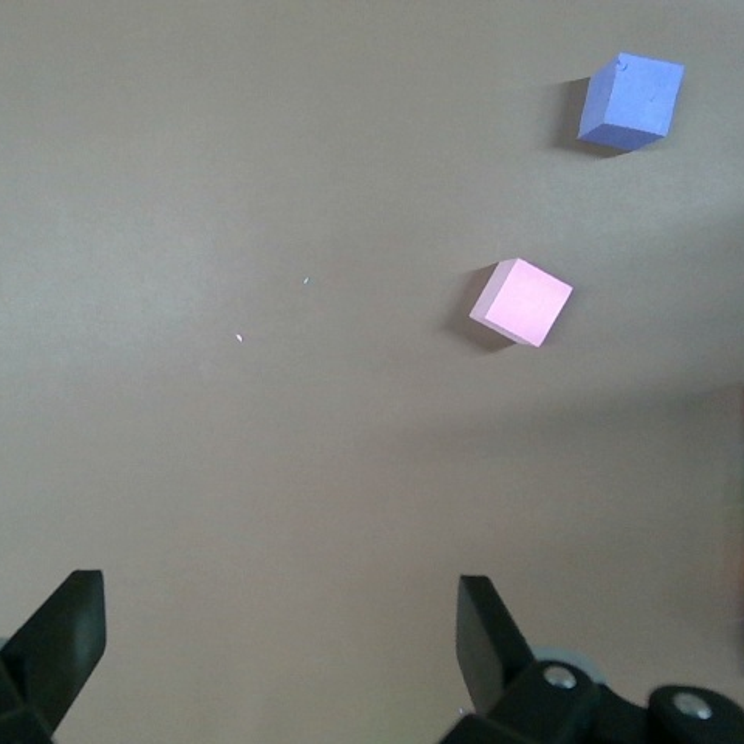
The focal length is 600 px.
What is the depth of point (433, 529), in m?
0.643
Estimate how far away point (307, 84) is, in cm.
58.8
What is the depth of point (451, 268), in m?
0.611
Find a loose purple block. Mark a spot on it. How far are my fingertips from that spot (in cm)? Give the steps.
Where the fingertips would meet: pixel (281, 605), depth ≈ 16.4 cm
Loose purple block: pixel (628, 101), depth ≈ 53.4 cm
Forward = object depth - fingertip depth = 53.4 - 16.4 = 37.0 cm
Right of the fingertips ≈ 28.7 cm
Down from the fingertips ≈ -31.1 cm
Distance = sqrt(forward^2 + right^2 + down^2) = sqrt(37.0^2 + 28.7^2 + (-31.1)^2) = 56.2 cm
